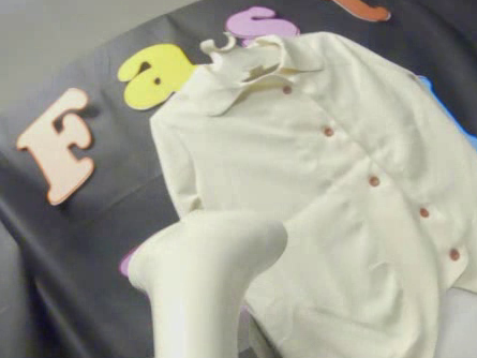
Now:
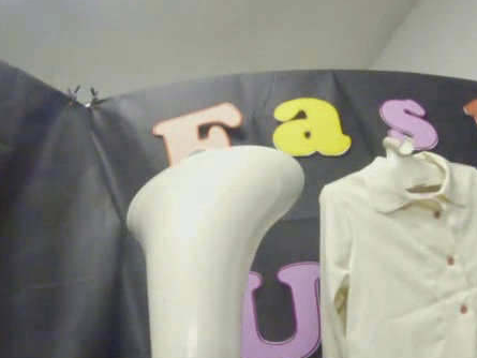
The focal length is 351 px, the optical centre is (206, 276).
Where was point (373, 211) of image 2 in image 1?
[206, 119]
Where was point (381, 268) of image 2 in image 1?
[237, 174]
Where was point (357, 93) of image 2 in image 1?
[195, 25]
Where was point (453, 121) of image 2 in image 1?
[311, 9]
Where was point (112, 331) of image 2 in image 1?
[53, 350]
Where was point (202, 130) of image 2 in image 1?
[56, 124]
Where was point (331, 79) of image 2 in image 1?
[167, 22]
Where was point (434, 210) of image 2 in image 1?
[281, 87]
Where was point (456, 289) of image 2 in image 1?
[350, 161]
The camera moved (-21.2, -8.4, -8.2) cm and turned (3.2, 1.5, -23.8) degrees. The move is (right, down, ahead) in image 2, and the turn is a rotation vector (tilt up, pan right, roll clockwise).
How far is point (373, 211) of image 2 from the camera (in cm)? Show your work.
Same point in image 1: (206, 119)
Lens distortion: too large to triangulate
Estimated depth ≈ 56.3 cm
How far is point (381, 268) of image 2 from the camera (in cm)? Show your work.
Same point in image 1: (237, 174)
Lens distortion: too large to triangulate
Estimated depth ≈ 53.5 cm
